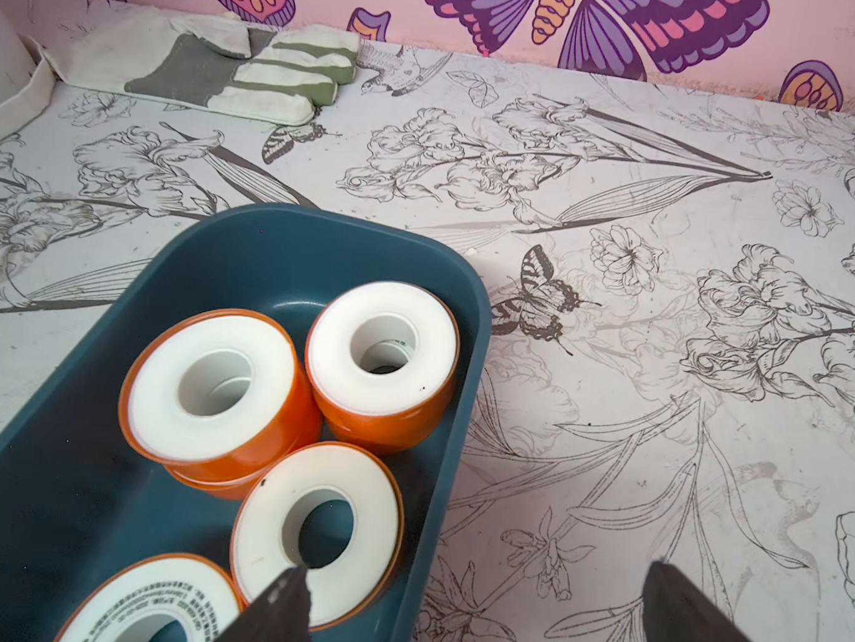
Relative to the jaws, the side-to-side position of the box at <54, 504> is 17.8 centimeters left.
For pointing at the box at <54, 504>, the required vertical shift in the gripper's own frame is down.
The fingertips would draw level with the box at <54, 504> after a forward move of 6.5 centimeters.
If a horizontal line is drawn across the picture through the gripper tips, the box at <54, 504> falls above it.
